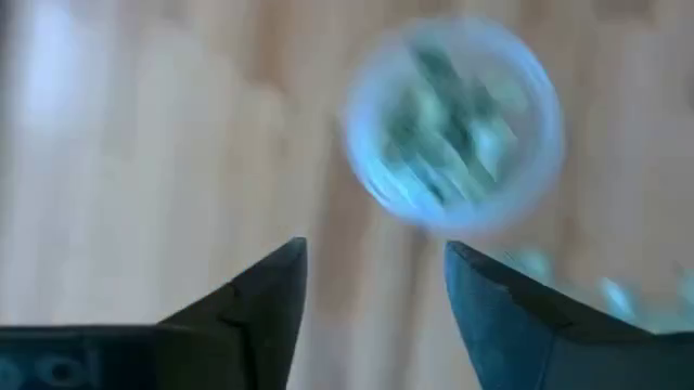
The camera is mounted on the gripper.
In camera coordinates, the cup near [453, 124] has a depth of 26.5 cm.
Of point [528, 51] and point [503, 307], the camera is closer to point [503, 307].
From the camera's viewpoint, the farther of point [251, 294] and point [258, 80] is point [258, 80].
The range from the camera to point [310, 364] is 27.2 cm.
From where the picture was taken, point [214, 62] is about 29.7 cm away.
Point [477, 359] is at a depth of 8.8 cm.
